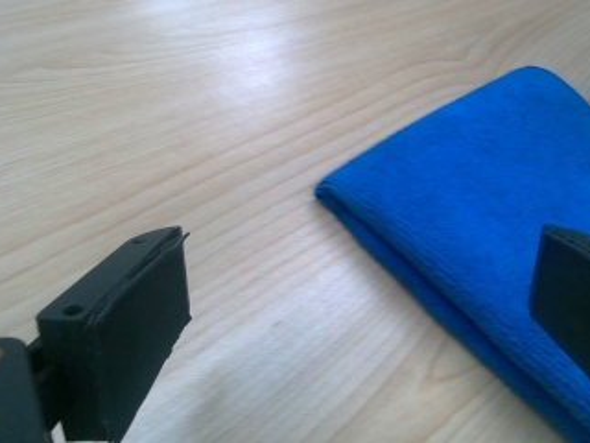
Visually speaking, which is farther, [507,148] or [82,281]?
[507,148]

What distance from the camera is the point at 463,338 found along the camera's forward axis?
0.472ft

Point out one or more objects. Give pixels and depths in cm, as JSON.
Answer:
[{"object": "cloth", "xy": [517, 185], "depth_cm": 17.4}]

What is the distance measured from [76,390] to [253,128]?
6.24 inches

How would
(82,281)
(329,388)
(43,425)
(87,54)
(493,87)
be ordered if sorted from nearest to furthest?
(43,425) < (82,281) < (329,388) < (493,87) < (87,54)

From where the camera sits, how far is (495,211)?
0.540ft

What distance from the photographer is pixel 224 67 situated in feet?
0.756

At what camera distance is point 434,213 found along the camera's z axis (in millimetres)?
158

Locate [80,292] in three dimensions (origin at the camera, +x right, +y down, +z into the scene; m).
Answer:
(-0.036, 0.012, 0.068)

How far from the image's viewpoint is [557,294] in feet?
0.271

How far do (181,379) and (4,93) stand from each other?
17.1 centimetres

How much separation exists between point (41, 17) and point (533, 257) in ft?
0.957

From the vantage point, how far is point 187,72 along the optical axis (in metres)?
0.224

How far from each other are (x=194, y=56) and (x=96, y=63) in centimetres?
5.2

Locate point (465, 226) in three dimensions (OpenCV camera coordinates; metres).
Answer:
(0.068, 0.002, 0.156)

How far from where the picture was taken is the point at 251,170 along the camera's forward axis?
18.8 centimetres

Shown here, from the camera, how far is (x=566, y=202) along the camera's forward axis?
0.174m

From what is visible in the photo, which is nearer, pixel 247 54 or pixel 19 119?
pixel 19 119
